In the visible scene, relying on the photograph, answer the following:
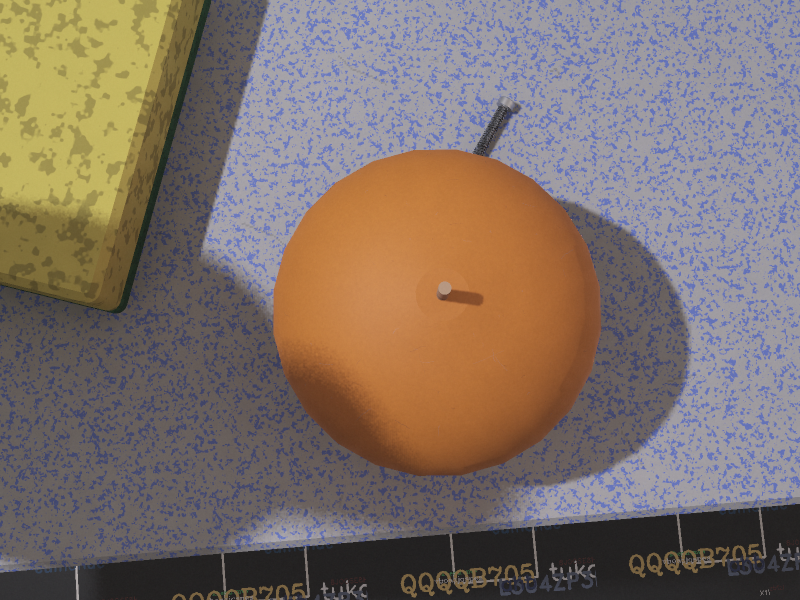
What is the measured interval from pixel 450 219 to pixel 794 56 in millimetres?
130

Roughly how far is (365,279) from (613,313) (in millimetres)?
92

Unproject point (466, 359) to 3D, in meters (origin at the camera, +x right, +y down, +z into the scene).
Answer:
(0.013, 0.012, 0.216)

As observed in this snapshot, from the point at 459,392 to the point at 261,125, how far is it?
10.9 cm

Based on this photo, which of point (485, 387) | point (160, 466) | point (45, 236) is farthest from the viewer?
point (160, 466)

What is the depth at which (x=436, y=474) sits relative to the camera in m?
0.240

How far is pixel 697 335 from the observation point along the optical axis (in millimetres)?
284

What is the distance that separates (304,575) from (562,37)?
34.62 inches

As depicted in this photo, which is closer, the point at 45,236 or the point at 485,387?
the point at 485,387

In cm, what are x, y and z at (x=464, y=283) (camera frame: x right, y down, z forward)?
(1.3, -0.3, 21.6)

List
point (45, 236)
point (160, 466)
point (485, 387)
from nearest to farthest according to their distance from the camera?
point (485, 387), point (45, 236), point (160, 466)

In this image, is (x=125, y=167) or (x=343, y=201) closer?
(x=343, y=201)

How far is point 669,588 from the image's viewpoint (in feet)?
3.570

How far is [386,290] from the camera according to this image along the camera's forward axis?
0.217m

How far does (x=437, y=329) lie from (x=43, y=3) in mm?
131

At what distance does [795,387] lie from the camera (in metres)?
0.282

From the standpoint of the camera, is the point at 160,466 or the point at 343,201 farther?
the point at 160,466

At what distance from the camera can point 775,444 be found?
11.04 inches

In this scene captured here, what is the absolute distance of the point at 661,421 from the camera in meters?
0.281

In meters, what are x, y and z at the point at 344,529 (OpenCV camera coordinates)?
(-0.014, 0.059, 0.278)

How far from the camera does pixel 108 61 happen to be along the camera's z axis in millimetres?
261

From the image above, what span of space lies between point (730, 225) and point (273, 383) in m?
0.127

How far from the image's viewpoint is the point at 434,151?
0.239 metres
